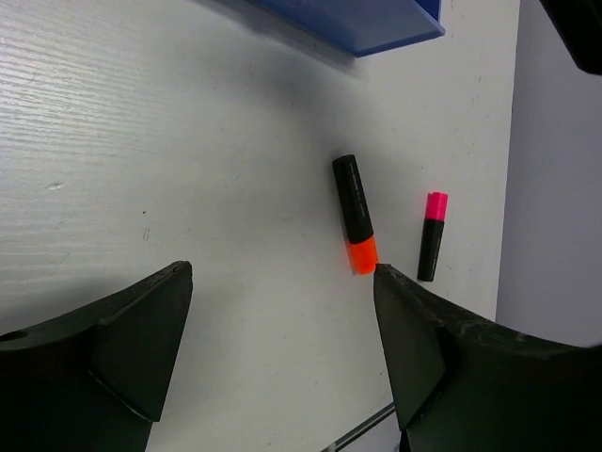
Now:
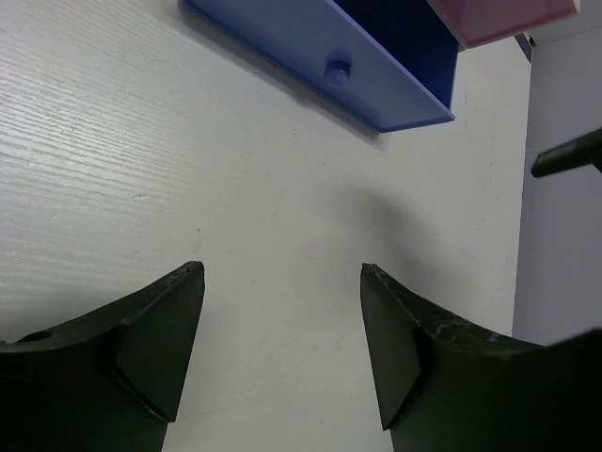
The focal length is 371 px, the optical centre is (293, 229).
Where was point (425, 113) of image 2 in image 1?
[410, 28]
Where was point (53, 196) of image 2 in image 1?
out of view
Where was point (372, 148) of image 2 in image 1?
[348, 77]
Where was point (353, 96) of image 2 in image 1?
[319, 15]
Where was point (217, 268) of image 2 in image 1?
[177, 252]
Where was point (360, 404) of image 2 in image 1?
[355, 357]
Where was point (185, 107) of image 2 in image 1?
[97, 56]
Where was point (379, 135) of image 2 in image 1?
[355, 60]
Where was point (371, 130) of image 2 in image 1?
[344, 55]
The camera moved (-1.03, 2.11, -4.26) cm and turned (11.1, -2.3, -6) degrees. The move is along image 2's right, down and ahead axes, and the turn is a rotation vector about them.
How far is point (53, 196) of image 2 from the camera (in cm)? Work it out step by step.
Same point in image 1: out of view, so can't triangulate
Depth by eye ~ 18.7 cm
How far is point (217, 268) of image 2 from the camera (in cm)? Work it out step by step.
Same point in image 1: (177, 252)
Lens distortion: small
With the camera's turn undone = (177, 252) rotated by (-11.1, 2.3, 6) degrees = (185, 313)
Disparity in y = 313 - 268 = 45 px
Pixels from centre = 313 - 229 = 84 px
Depth = (focal length * move down - pixels from centre * move ahead) / disparity = (371 * 2.11 - 84 * (-4.26)) / 45 = (782.81 - (-357.84)) / 45 = 1140.65 / 45 = 25.3 cm
